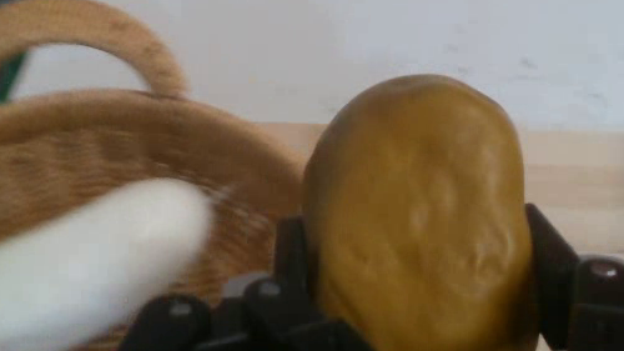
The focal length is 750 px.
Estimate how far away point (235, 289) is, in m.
0.15
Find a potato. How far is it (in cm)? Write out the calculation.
Location: (417, 219)
Endpoints: (307, 230), (525, 215)
Size in pixels = sqrt((525 - 307)^2 + (230 - 215)^2) = 219 px
Real size: about 4.6 cm
Distance from the camera = focal length * real size / size in pixels = 750 * 4.6 / 219 = 15.8 cm
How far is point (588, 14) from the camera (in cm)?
48.5
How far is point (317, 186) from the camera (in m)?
0.17
